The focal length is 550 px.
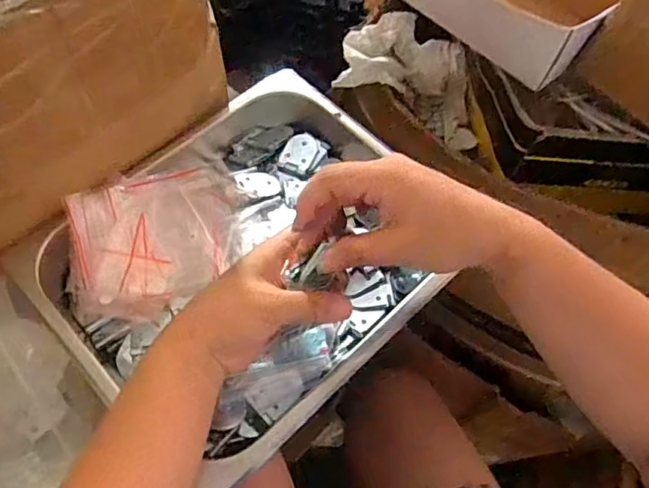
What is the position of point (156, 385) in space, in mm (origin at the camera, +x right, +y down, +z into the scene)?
(-104, 88, 337)

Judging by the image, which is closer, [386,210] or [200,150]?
[386,210]

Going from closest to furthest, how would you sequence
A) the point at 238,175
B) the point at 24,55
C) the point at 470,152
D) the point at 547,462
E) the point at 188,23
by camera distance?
the point at 24,55 → the point at 188,23 → the point at 238,175 → the point at 470,152 → the point at 547,462

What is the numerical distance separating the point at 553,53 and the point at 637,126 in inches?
4.17

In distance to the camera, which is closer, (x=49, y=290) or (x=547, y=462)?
(x=49, y=290)

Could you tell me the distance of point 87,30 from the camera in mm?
362

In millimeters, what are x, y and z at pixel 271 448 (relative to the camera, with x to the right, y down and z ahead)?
(-37, 143, 381)

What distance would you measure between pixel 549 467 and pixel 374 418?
508mm

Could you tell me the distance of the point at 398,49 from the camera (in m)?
0.65

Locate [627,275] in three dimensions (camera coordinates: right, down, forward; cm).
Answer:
(30.9, 3.2, 57.9)

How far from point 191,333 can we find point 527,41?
1.326 ft

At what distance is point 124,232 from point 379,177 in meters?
0.23

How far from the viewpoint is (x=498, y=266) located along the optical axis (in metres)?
0.35

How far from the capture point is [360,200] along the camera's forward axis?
1.115ft

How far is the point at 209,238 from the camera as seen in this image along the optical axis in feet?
1.47

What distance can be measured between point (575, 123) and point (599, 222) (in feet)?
0.35

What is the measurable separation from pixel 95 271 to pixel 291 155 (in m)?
0.21

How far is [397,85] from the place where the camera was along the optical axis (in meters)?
0.62

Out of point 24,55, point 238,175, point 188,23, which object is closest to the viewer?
point 24,55

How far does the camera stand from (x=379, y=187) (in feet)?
1.10

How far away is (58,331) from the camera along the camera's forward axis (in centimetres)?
40.7

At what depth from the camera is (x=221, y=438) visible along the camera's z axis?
1.340ft

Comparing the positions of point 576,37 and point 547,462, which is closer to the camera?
point 576,37
